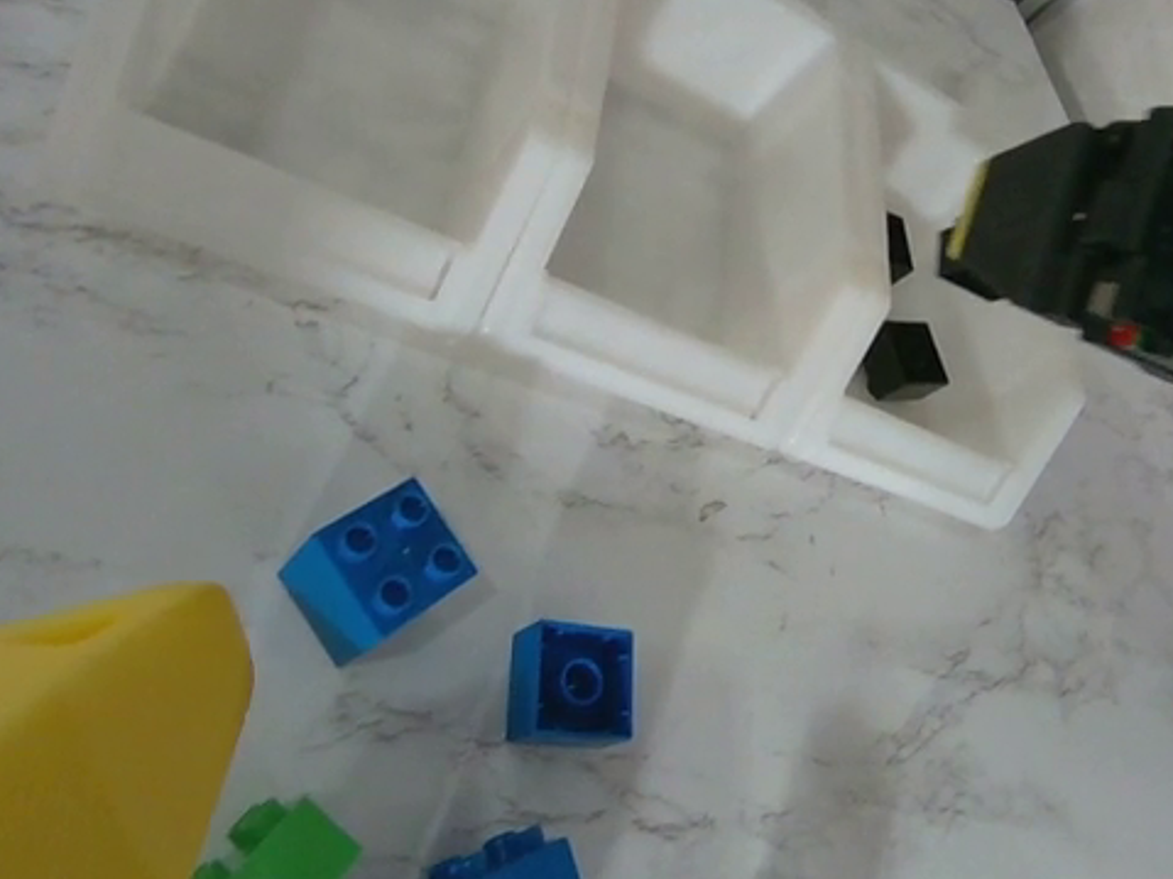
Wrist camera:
**Question:** If this photo were printed on thin paper, held up to a light and viewed from the back, on which side would the green lego at <297, 853> be: left or right?
(1) left
(2) right
**Answer:** 2

**Question:** Would it be wrong to say the studded blue brick at <390, 559> is in the right half of the picture?
(1) no
(2) yes
**Answer:** 2

